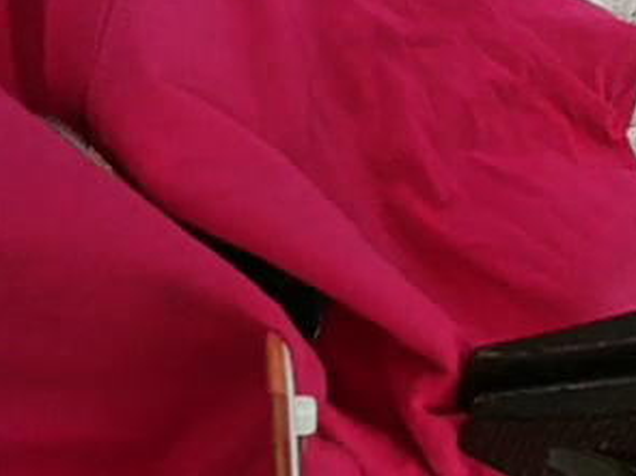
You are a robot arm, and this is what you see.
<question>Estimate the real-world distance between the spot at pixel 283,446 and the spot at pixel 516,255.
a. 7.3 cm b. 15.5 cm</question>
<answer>b</answer>
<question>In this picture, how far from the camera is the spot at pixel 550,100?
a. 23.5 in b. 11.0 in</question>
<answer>b</answer>
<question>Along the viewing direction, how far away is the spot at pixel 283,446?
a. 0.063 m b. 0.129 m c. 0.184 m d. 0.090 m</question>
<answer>d</answer>
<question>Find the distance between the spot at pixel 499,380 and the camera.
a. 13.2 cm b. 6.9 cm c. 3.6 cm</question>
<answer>a</answer>
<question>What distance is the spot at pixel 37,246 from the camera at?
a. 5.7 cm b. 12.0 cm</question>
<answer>b</answer>
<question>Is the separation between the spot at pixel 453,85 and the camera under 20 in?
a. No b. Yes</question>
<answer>b</answer>
